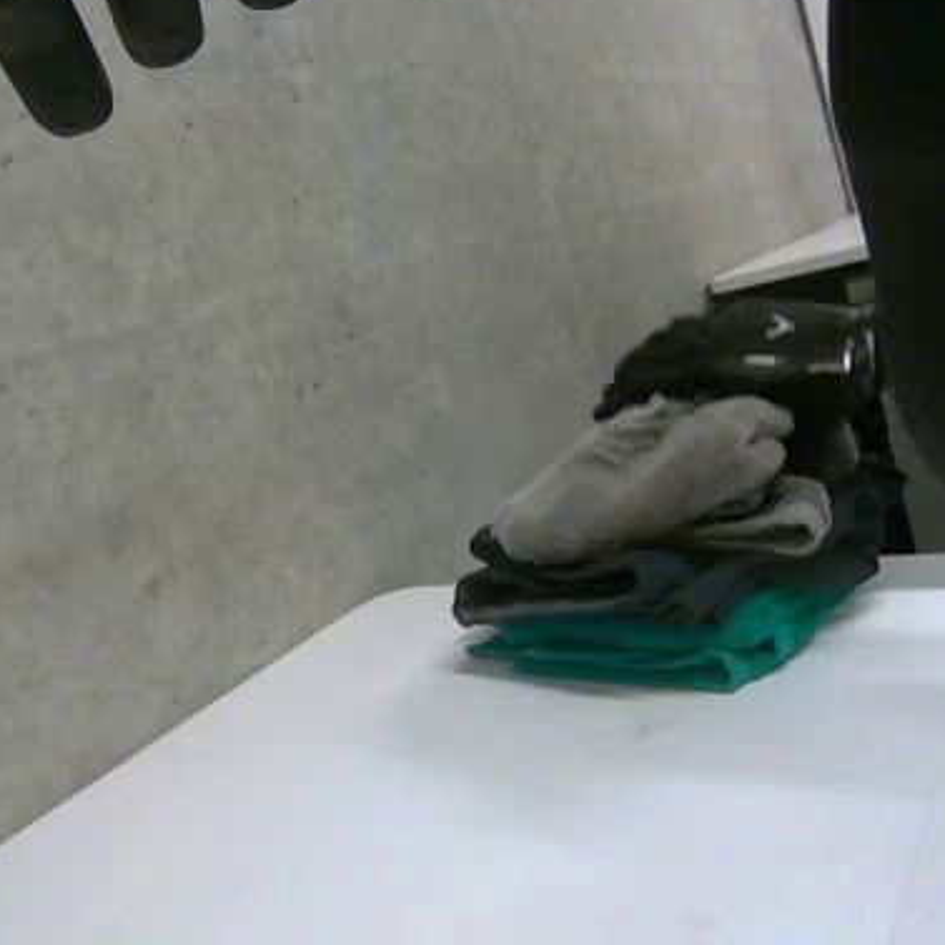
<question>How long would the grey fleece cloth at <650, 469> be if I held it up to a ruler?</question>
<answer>19.5 cm end to end.</answer>
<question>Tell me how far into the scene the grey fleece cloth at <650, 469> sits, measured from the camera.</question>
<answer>It's 57.4 cm away.</answer>
